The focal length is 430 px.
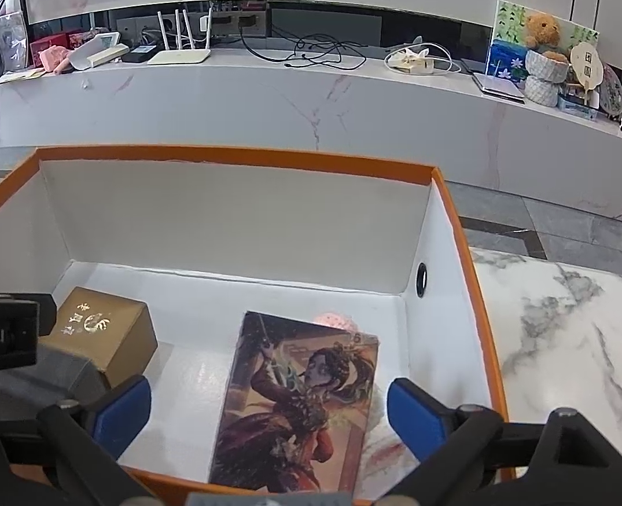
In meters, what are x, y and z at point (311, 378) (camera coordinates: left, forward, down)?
(-0.001, 0.162, 0.048)

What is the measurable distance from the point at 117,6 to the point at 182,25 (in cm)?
29.4

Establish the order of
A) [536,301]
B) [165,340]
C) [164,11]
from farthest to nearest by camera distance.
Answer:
[164,11]
[536,301]
[165,340]

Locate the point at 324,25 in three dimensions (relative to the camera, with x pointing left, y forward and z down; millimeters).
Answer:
(-63, 1370, -788)

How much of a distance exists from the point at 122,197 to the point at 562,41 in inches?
56.75

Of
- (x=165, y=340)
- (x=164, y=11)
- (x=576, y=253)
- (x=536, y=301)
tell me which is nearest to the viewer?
(x=165, y=340)

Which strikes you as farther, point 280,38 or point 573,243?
point 280,38

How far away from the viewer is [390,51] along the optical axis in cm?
138.5

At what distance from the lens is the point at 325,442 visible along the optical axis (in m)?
0.152

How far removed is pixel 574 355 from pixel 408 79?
3.495 ft

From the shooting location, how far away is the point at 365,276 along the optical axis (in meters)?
0.324

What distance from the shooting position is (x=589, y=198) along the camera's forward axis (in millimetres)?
1254

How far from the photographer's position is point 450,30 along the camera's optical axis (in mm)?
1299

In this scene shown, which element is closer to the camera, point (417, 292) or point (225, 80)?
point (417, 292)

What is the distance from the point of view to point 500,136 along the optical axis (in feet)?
3.949

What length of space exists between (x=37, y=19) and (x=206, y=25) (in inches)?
31.18

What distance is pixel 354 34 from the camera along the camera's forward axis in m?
1.376

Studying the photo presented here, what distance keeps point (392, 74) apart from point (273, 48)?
42.6 cm

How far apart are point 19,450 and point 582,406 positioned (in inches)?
13.13

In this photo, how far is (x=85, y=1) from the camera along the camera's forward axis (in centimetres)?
130.9

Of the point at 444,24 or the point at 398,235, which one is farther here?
the point at 444,24

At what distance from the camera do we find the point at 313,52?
1.340m

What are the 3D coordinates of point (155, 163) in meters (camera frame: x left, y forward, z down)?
(0.103, 0.278, -0.062)
